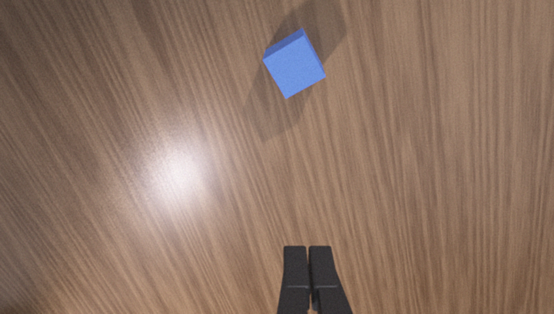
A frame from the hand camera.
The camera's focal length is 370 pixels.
The distance between the lens and point 364,172 is 28.9 cm.
From the viewpoint of this photo, the block at 293,63 is 22.2 cm away.
Of point 340,34 and point 398,182, the shallower in depth is point 340,34.
Point 289,72 appears at a camera distance of 22.5 cm.
Taking depth into account, point 289,72 and the block at 293,63 are 0.6 cm apart.
A string stretched from point 522,238 to point 398,182 would measure 12.6 cm.
Between point 340,34 and point 479,156, the distance is 14.3 cm.
